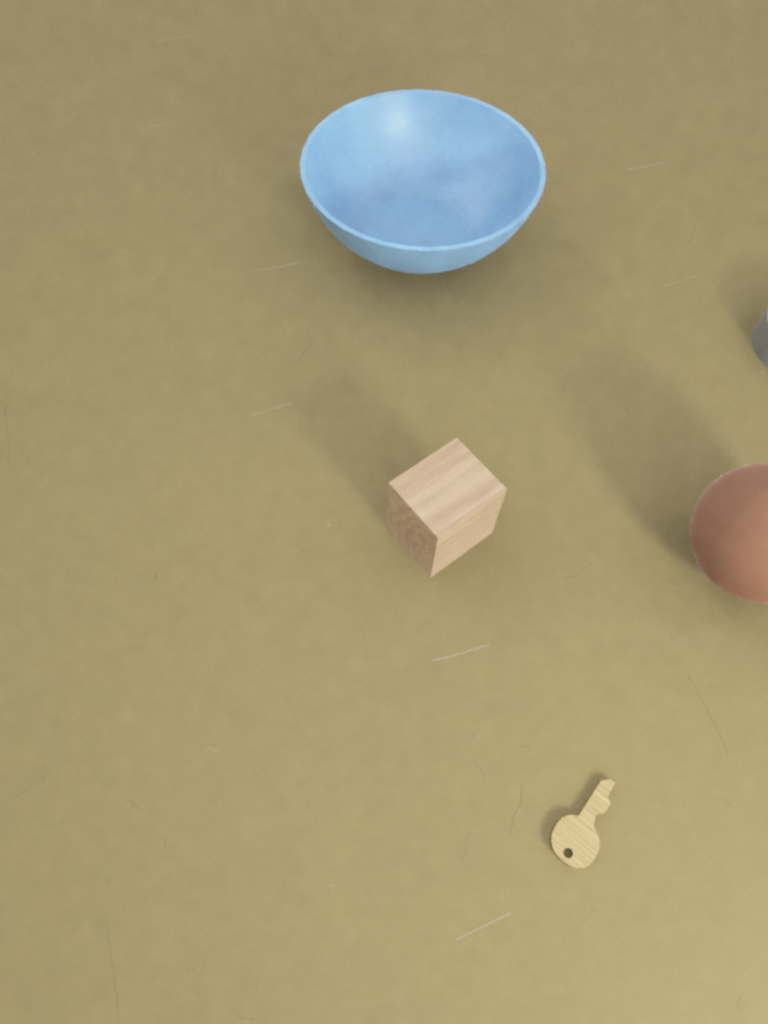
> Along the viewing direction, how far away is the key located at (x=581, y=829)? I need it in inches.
11.7 inches
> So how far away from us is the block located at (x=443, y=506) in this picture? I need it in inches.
12.7 inches
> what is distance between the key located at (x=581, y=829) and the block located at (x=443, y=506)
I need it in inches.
5.9 inches
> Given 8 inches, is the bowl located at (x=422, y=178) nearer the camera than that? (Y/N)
N
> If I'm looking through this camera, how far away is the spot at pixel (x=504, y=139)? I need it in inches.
17.9 inches
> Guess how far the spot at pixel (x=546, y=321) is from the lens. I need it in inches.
17.2 inches
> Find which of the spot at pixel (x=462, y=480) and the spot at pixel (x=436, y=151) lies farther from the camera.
the spot at pixel (x=436, y=151)
